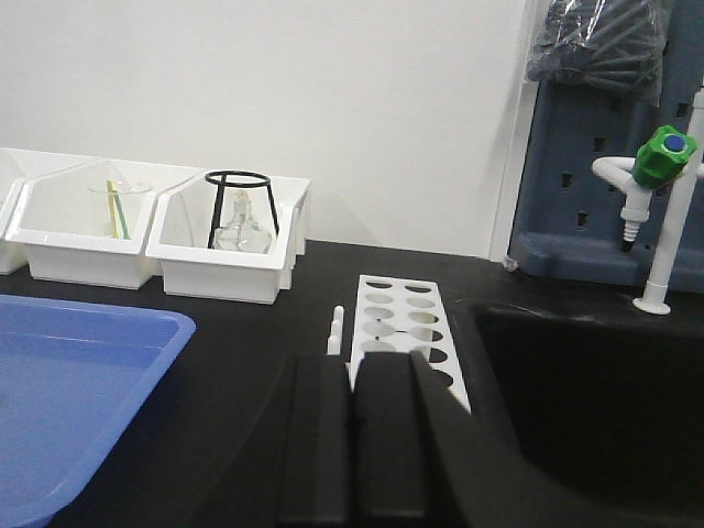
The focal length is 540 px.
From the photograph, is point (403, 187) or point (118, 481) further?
point (403, 187)

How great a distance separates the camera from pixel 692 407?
68.1 cm

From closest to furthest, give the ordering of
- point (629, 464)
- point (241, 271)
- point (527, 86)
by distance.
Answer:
point (241, 271), point (629, 464), point (527, 86)

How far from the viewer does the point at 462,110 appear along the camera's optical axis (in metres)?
0.81

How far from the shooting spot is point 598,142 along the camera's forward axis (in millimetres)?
783

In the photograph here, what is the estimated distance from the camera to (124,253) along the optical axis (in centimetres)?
60.7

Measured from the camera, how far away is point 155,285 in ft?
2.17

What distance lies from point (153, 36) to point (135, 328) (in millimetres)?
502

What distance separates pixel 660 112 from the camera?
0.76m

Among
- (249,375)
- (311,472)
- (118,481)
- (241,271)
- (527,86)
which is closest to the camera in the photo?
(311,472)

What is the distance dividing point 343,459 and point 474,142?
793 millimetres

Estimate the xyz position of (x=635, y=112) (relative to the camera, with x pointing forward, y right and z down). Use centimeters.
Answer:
(76.6, 40.1, -19.0)

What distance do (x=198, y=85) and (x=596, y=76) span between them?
562mm

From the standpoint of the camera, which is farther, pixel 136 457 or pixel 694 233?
pixel 694 233

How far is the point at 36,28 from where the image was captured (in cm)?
82.6

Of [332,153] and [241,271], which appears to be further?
[332,153]

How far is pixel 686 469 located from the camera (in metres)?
0.68

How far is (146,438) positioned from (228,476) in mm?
364

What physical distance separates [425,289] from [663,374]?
0.38 meters

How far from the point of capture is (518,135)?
2.647 ft

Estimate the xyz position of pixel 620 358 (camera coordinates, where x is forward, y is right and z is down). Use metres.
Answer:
(0.671, 0.333, 0.134)

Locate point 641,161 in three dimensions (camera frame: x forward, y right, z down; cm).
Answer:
(50.4, 27.0, -8.1)

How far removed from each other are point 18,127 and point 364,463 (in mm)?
978
